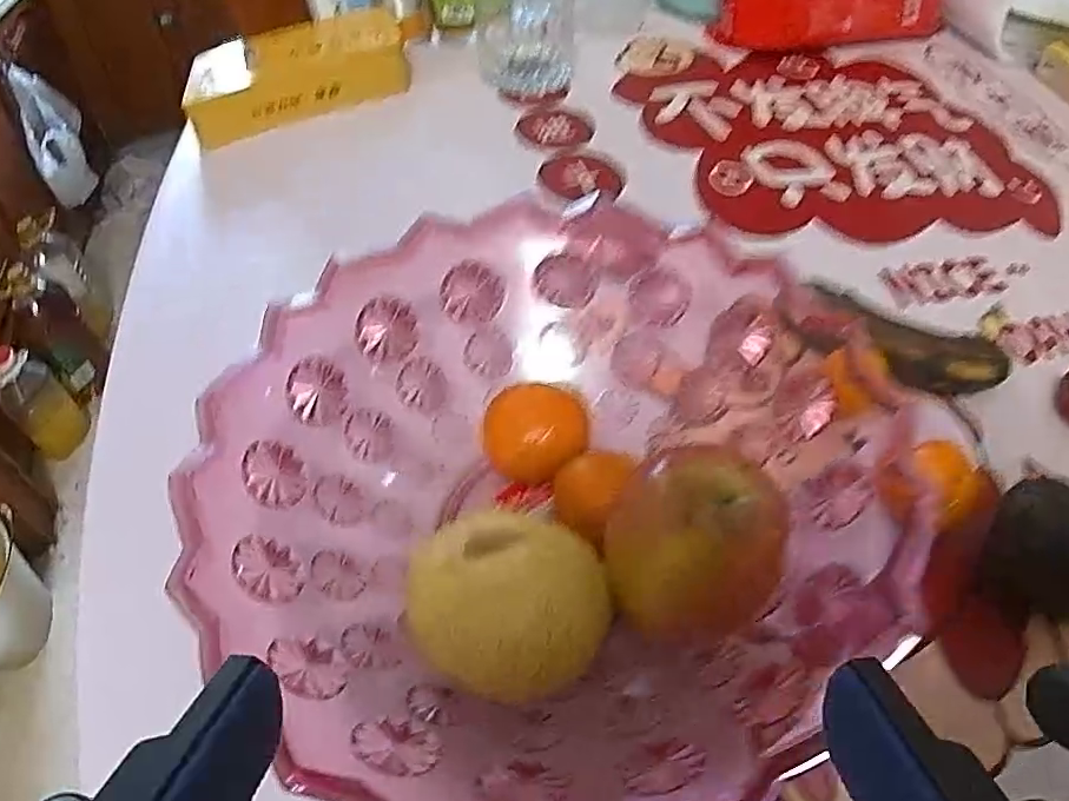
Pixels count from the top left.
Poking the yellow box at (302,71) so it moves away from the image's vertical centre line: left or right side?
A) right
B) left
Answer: A
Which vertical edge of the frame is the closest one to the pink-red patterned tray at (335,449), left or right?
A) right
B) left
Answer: B
